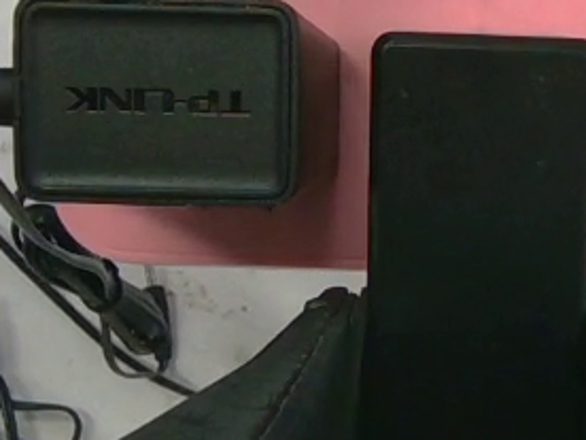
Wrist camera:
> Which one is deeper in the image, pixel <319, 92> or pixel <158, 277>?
Pixel <158, 277>.
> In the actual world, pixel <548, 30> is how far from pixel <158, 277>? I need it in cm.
Around 22.9 centimeters.
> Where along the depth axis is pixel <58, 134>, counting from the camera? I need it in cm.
Around 12.1 centimeters.
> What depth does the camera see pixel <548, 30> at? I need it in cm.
Around 15.2 centimeters.
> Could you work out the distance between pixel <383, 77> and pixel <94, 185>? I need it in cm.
Around 3.8 centimeters.
